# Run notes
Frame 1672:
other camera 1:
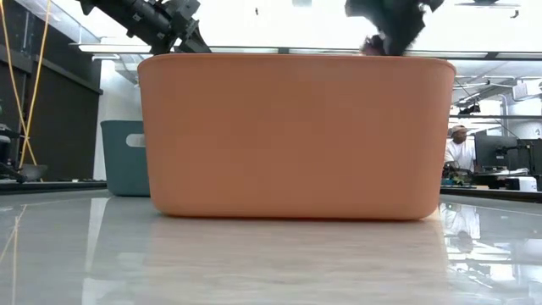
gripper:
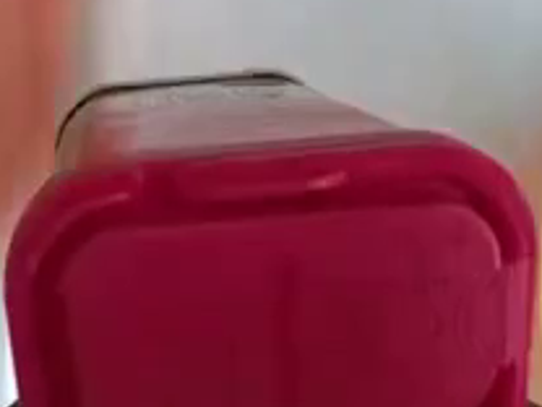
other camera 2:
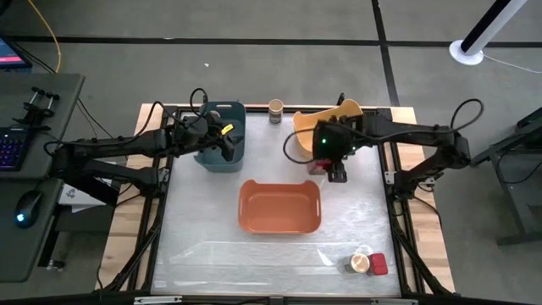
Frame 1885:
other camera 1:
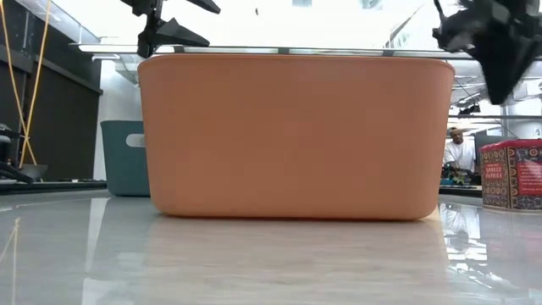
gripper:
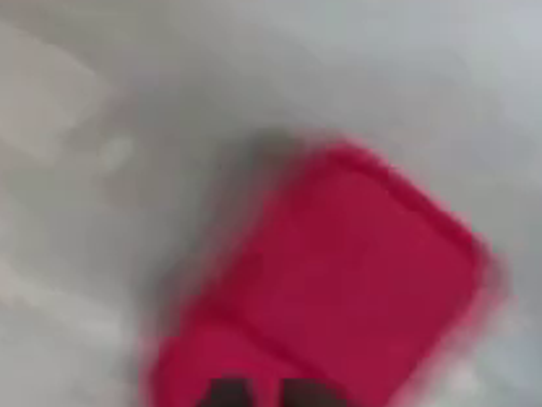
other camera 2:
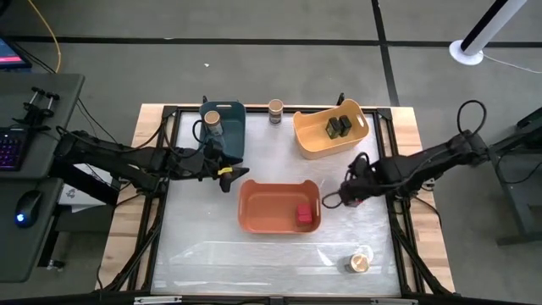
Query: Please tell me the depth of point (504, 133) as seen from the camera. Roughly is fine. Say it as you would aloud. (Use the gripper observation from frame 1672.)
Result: three hundred twenty millimetres
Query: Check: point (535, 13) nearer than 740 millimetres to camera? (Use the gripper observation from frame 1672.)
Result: yes
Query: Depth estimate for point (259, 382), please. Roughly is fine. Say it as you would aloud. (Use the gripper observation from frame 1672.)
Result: seventy-one millimetres
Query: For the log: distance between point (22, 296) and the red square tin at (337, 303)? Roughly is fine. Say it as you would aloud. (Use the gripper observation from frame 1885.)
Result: one hundred five millimetres
